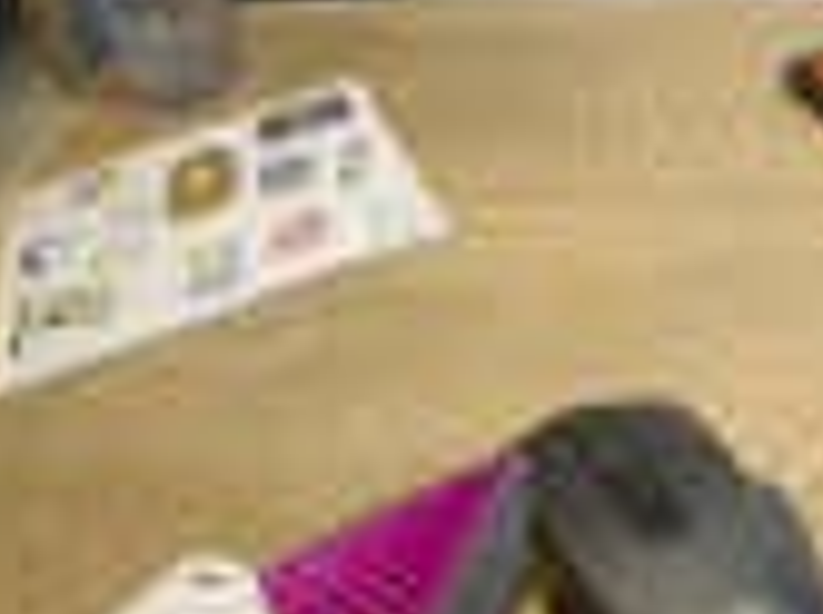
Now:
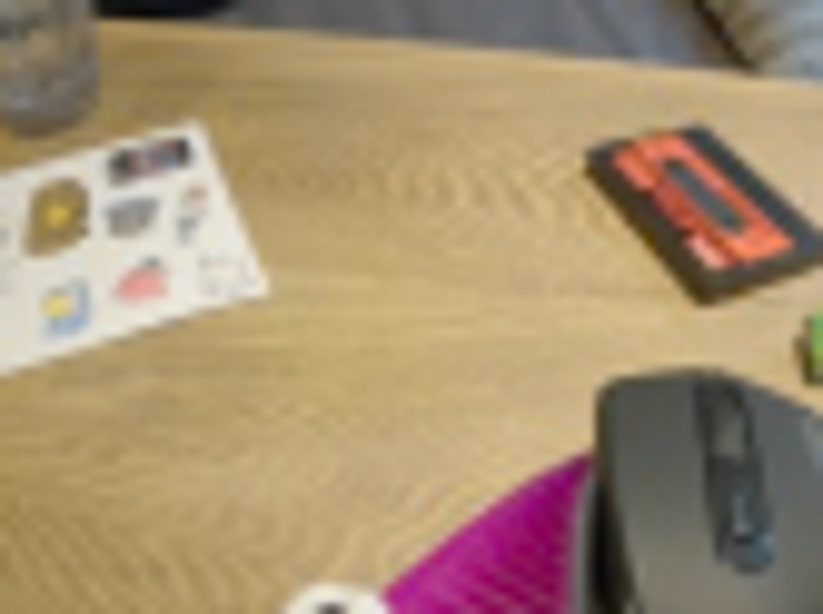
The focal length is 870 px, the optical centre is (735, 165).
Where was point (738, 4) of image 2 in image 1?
out of view
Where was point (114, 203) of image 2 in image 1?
[264, 162]
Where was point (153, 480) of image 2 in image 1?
[316, 436]
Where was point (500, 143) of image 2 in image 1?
[688, 70]
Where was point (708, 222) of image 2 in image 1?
out of view
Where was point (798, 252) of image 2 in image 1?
out of view
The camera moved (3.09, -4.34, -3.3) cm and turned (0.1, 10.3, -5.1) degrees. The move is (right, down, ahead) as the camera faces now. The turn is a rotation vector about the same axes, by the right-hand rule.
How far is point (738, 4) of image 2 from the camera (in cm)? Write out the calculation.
Match in image 1: out of view, so can't triangulate
Depth by eye ≈ 119.3 cm
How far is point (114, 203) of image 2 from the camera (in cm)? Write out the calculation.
Match in image 1: (264, 162)
Lens distortion: too large to triangulate
Depth by eye ≈ 36.9 cm
